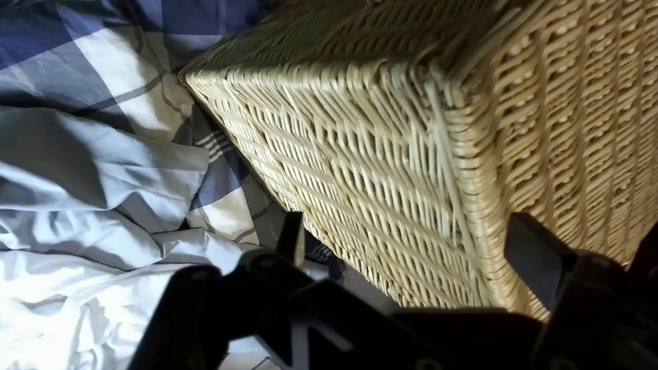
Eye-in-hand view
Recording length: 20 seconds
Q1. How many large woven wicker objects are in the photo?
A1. One

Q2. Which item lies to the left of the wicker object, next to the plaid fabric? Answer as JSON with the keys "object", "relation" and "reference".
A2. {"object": "pale grey-white fabric", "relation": "next to", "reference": "plaid fabric"}

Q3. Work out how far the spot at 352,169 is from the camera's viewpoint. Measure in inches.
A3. I'd estimate 13.1 in.

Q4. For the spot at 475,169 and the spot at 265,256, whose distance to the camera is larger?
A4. Farther: the spot at 475,169

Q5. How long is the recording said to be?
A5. The recording is said to be 20 seconds long.

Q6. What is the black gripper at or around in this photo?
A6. Its open fingers are around a corner of the woven wicker object.

